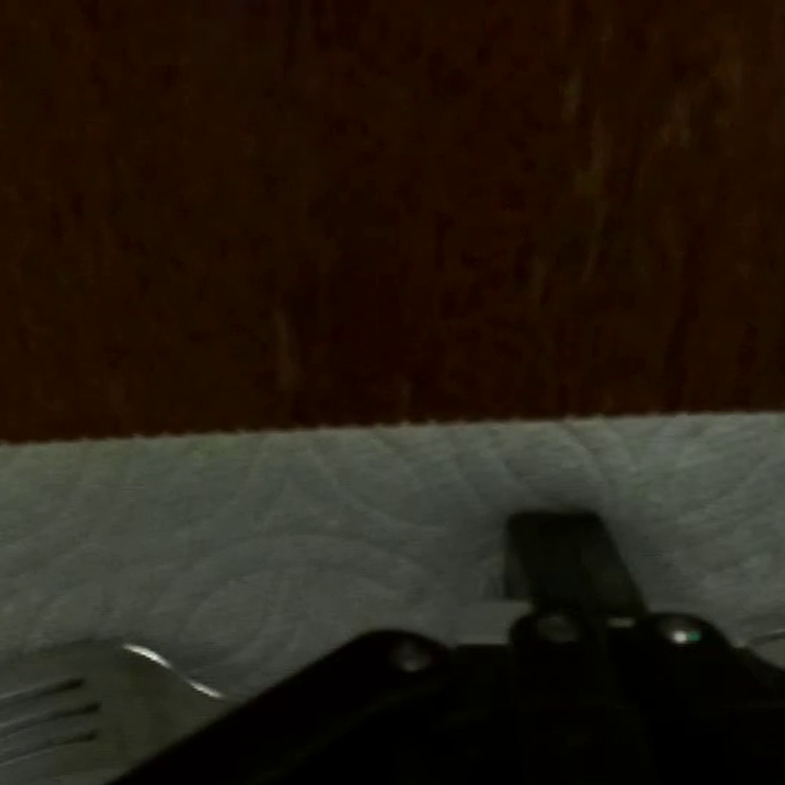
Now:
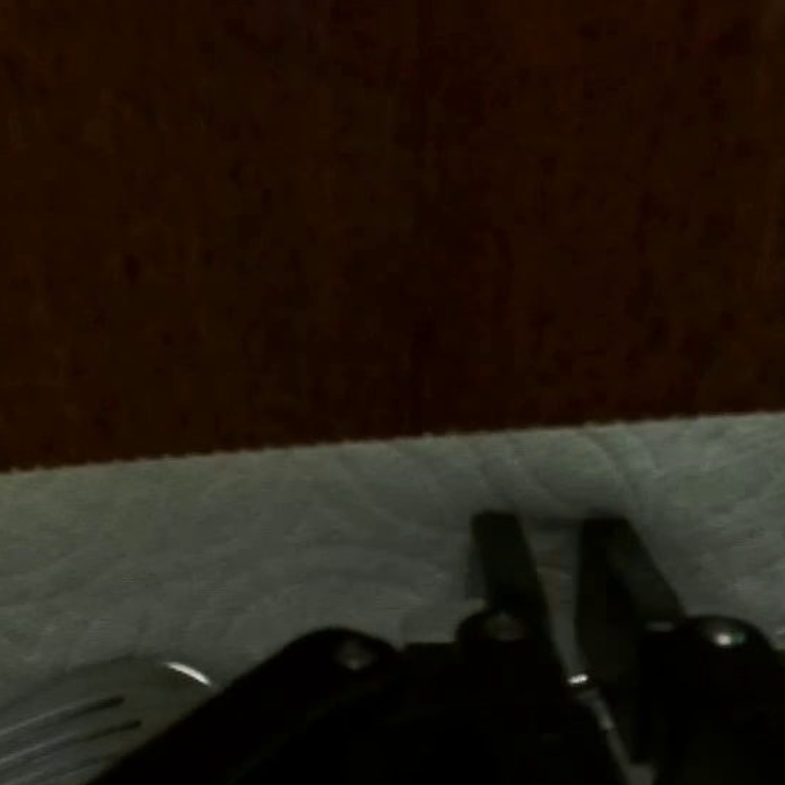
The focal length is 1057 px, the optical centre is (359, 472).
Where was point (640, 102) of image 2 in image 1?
out of view
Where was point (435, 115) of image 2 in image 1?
out of view
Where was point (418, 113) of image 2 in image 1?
out of view
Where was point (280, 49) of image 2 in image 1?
out of view
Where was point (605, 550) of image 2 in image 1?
on the gripper
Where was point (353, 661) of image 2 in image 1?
on the gripper
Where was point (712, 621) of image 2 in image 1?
on the gripper
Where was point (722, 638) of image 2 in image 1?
on the gripper
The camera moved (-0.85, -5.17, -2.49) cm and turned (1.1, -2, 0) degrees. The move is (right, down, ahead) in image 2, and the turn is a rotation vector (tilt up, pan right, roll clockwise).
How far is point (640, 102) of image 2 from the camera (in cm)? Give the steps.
Match in image 1: out of view, so can't triangulate
Estimated depth: about 14.0 cm
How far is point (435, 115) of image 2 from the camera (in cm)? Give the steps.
Match in image 1: out of view, so can't triangulate
Estimated depth: about 14.1 cm
